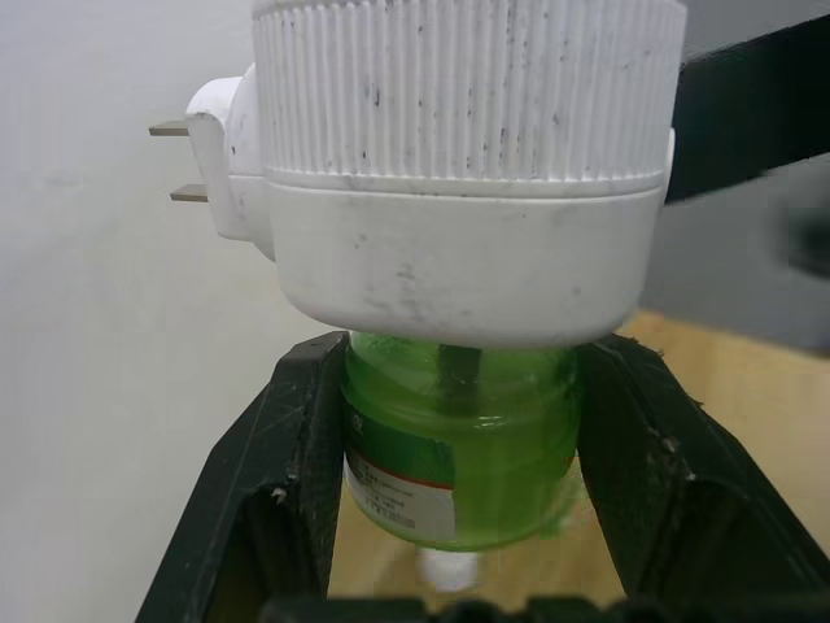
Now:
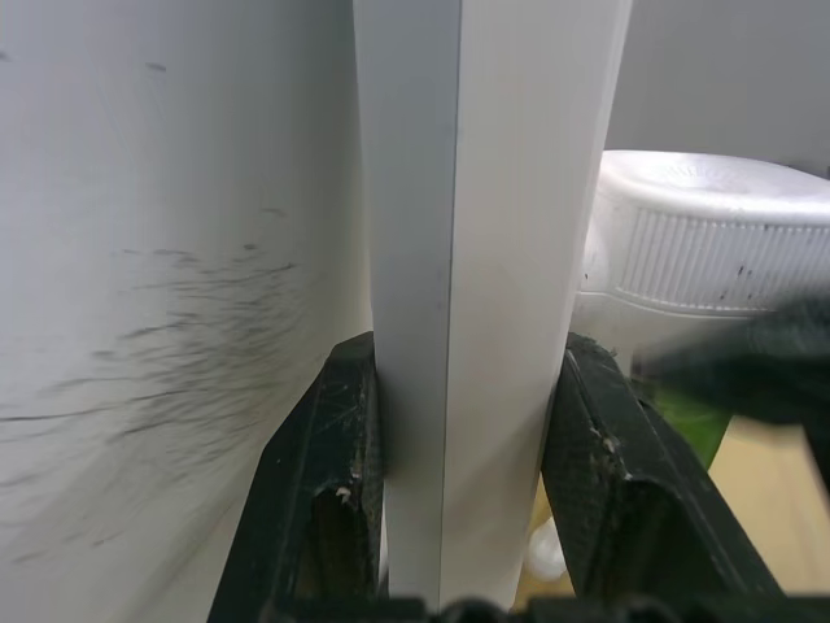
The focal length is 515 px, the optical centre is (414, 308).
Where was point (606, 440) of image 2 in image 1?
on the gripper
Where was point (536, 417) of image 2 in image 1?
moved
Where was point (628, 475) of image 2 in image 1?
on the gripper
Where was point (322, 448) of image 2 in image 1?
on the gripper
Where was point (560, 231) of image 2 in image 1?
moved
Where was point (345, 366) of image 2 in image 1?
on the gripper
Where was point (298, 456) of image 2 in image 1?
on the gripper
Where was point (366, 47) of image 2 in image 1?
out of view
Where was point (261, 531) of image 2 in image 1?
on the gripper
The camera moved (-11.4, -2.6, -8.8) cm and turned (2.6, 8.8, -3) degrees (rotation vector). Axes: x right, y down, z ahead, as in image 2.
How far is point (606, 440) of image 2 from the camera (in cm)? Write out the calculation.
In image 1: it moves with the camera, so can't triangulate
Estimated depth ≈ 6.3 cm
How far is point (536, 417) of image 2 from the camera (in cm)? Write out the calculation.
In image 1: it moved, so can't triangulate
Estimated depth ≈ 7.6 cm
